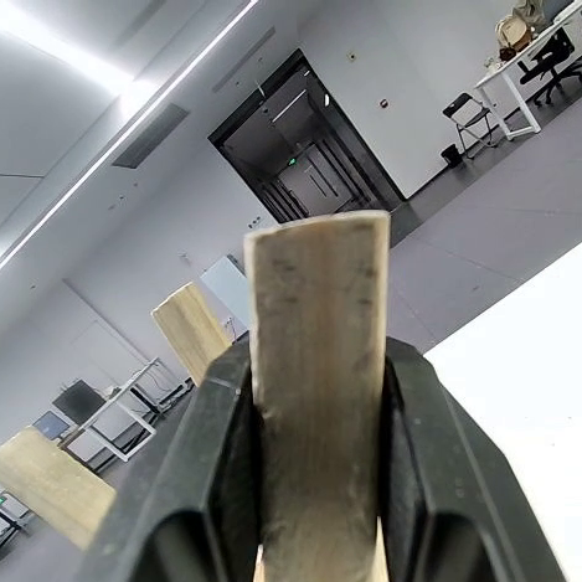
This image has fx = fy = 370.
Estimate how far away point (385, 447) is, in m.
0.065
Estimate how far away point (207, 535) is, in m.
0.051
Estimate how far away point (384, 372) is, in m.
0.068
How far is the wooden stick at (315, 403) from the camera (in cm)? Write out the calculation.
True span ≈ 2.1 cm
Endpoints: (256, 403), (380, 403)
Span in the image = 380 − 256 = 124 px
Depth = focal length × true span / span in the image = 370 × 2.1 / 124 = 6.3 cm
